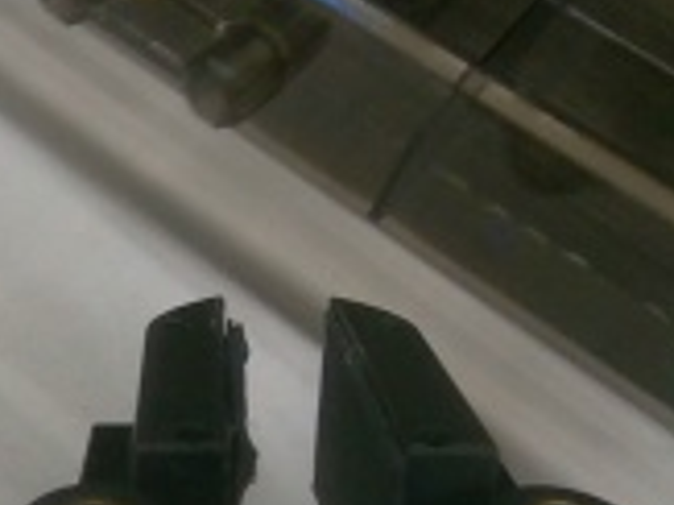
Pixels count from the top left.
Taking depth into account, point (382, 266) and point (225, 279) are 3.8 cm apart.
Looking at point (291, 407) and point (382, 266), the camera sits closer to point (291, 407).
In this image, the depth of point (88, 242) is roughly 19.0 cm.
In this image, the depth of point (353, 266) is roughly 21.0 cm.
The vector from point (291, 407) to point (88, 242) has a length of 5.6 cm.
